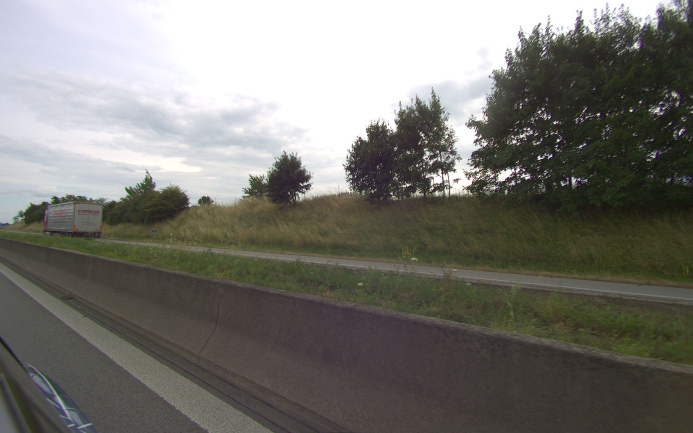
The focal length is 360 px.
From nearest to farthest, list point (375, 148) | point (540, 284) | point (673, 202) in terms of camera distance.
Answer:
point (540, 284) < point (673, 202) < point (375, 148)

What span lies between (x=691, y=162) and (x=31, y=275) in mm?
24186

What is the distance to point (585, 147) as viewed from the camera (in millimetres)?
17200

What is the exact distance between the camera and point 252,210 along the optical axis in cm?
4120

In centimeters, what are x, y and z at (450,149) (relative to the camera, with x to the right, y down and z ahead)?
(723, -419, 2369)

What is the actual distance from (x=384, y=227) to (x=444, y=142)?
6.82 metres

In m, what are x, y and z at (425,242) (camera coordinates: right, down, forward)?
(4.95, 1.58, 21.28)

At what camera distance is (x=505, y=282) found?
35.8 feet

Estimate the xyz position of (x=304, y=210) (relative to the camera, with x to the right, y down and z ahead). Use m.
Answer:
(-3.56, -0.42, 34.64)

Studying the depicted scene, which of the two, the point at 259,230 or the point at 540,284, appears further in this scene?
the point at 259,230

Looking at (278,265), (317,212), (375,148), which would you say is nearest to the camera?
(278,265)

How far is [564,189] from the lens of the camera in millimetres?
18722

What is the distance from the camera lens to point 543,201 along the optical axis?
802 inches

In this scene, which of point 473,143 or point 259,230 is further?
point 259,230

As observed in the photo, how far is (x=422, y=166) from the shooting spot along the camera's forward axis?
2596 centimetres

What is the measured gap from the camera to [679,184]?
1629 cm

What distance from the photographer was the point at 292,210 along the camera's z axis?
35486 millimetres

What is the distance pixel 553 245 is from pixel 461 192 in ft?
37.5

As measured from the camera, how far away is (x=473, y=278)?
11900mm

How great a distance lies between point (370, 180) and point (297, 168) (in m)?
10.2

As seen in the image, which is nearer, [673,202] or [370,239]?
[673,202]

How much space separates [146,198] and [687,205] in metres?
59.7

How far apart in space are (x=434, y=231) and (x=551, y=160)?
24.1 ft
